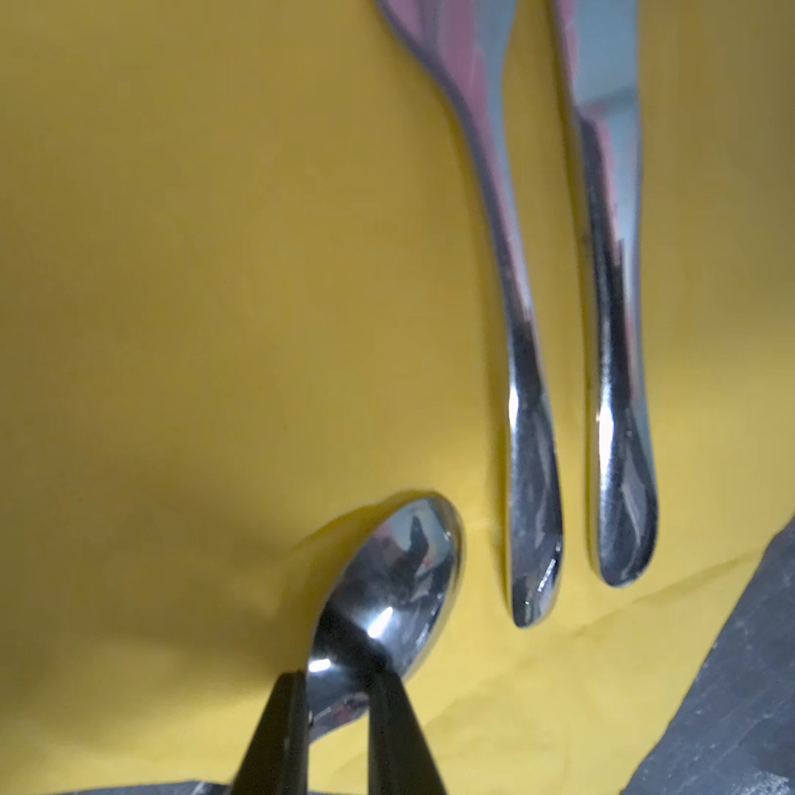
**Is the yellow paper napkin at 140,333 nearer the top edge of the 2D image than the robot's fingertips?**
Yes.

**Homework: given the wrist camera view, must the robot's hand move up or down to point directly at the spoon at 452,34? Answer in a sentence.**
Shift up.

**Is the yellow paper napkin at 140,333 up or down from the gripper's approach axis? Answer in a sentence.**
The gripper should go up.

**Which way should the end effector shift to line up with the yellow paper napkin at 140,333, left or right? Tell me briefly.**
Left, no doubt.

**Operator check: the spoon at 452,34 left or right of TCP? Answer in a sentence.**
I'm going with right.

